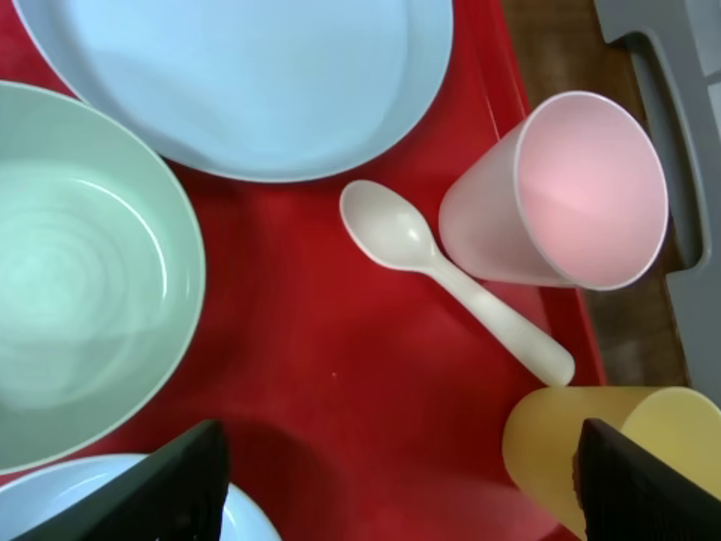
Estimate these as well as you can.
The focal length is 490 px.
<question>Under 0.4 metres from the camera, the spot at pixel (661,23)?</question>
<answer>Yes</answer>
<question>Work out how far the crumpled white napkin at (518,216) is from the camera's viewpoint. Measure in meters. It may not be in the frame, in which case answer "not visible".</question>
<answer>not visible</answer>
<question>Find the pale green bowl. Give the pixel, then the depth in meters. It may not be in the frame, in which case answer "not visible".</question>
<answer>(33,286), 0.200 metres</answer>
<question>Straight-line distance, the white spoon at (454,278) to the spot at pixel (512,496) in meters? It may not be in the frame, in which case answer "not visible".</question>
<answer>0.118</answer>
